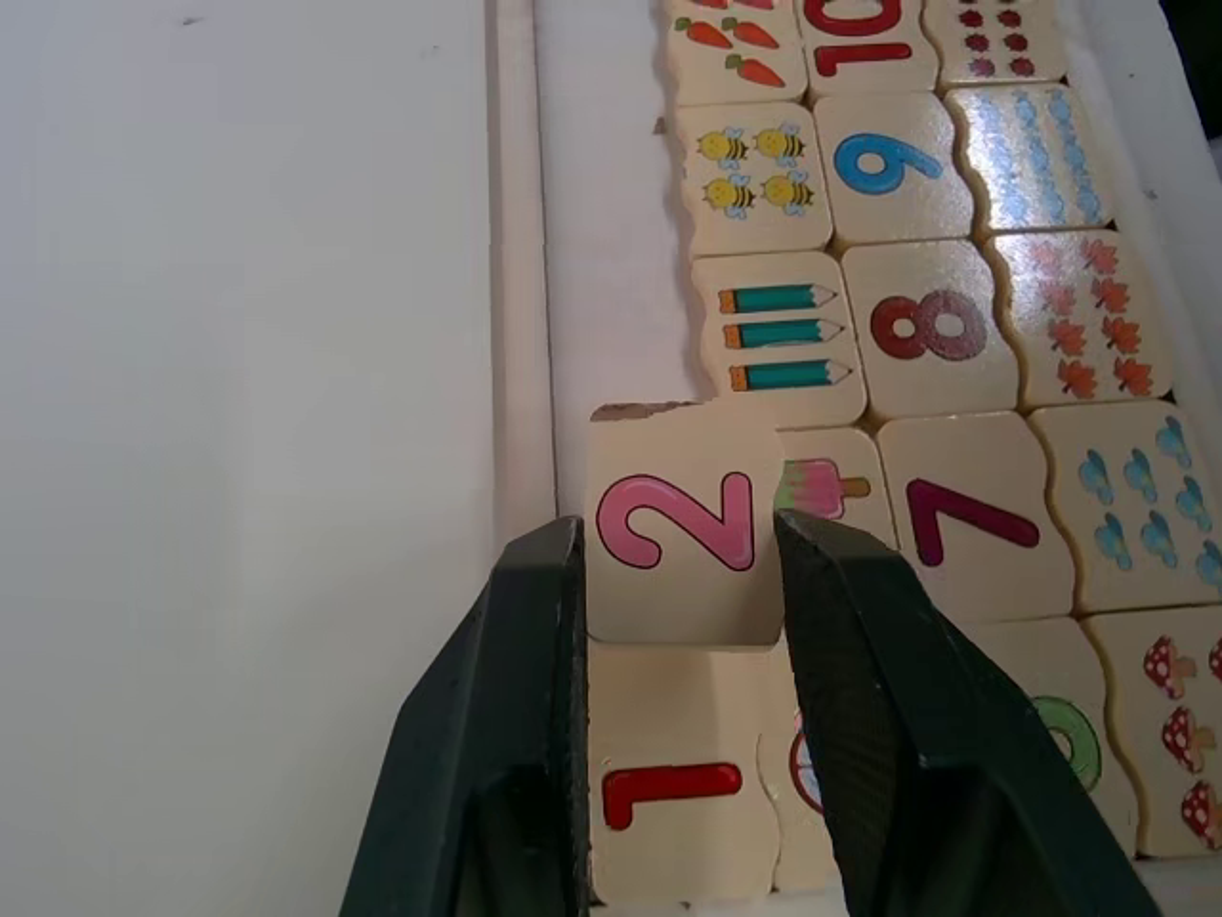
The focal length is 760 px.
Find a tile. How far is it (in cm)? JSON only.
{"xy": [1131, 497], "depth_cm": 12.8}
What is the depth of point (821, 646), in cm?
8.4
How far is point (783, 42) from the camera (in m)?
0.16
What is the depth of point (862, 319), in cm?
13.9
